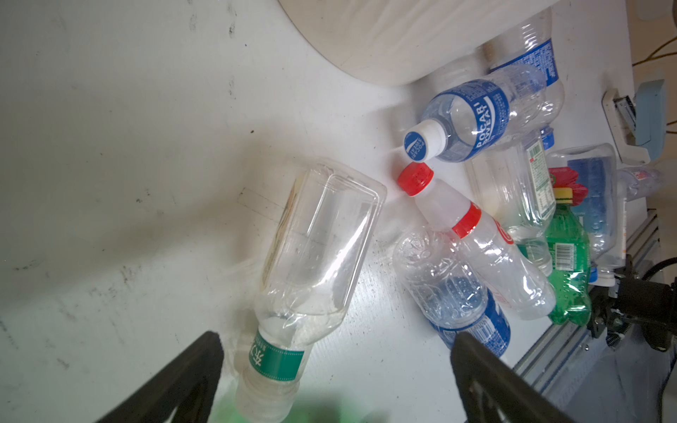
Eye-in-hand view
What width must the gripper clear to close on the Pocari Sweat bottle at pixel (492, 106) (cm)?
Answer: 5.6 centimeters
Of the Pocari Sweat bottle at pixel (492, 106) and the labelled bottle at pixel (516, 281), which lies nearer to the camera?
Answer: the Pocari Sweat bottle
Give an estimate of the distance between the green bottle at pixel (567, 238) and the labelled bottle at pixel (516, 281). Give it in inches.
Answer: 5.0 inches
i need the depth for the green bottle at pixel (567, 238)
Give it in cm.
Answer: 28.8 centimeters
